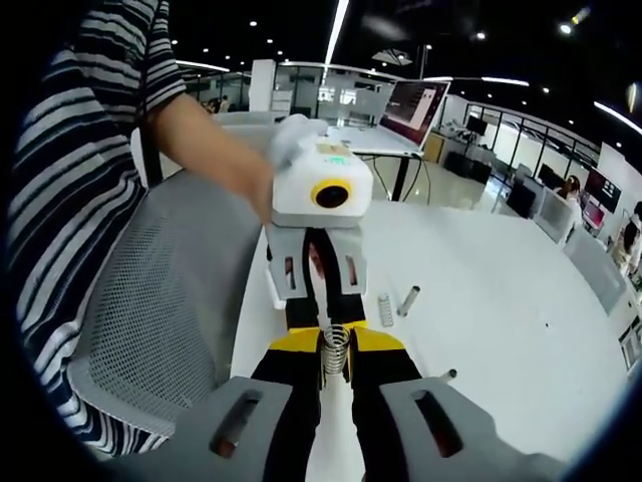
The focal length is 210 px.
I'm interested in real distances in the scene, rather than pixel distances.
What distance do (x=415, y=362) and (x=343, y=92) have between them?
578.7 centimetres

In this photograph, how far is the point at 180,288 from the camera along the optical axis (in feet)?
0.670

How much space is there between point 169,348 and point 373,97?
583.7cm

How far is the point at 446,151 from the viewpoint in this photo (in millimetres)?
4078

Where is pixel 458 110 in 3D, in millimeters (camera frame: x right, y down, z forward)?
(3511, -3426, 4205)

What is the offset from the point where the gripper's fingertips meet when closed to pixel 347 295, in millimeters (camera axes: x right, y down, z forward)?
(11, -16, 37)

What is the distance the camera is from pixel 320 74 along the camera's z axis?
431.4 centimetres

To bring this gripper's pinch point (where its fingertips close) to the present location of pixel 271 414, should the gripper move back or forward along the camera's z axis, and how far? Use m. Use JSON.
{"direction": "back", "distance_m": 0.083}

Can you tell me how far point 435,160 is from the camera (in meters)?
4.290

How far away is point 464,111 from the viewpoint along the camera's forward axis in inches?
162.63

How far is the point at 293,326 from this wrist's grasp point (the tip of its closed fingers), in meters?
0.033

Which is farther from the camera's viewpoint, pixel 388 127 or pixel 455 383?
pixel 388 127

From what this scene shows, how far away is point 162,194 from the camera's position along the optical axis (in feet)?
0.684

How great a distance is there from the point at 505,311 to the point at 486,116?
20.089ft

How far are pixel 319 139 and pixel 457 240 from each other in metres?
0.476

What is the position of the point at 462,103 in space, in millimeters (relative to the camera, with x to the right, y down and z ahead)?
(3618, -3614, 4052)

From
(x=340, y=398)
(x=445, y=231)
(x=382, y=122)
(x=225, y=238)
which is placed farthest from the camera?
(x=382, y=122)

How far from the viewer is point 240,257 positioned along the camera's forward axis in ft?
1.137

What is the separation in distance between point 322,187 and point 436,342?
0.869 ft

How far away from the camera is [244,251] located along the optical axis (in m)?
0.361

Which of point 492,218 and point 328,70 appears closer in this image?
point 492,218

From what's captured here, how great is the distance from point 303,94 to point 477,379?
19.378 feet

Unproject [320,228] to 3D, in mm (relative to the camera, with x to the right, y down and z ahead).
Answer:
(-7, -8, 187)

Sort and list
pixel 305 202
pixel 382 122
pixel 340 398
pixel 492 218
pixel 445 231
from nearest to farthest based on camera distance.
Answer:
pixel 305 202 → pixel 340 398 → pixel 445 231 → pixel 492 218 → pixel 382 122

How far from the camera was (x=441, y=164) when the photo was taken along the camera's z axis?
4.255 m

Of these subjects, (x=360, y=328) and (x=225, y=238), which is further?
(x=225, y=238)

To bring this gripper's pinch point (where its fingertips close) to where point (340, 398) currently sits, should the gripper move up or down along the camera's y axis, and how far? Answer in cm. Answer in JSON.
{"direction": "down", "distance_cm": 11.5}
